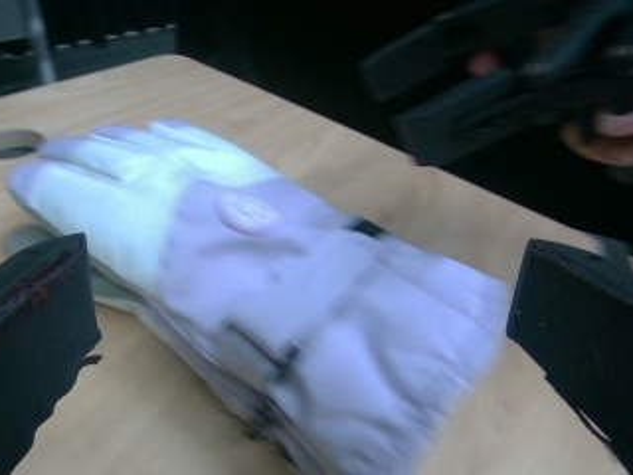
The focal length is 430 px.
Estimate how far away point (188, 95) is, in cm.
45.3
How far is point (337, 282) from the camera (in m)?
0.176
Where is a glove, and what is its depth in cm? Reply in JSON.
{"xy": [333, 325], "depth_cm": 16.1}
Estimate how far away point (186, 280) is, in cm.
18.3
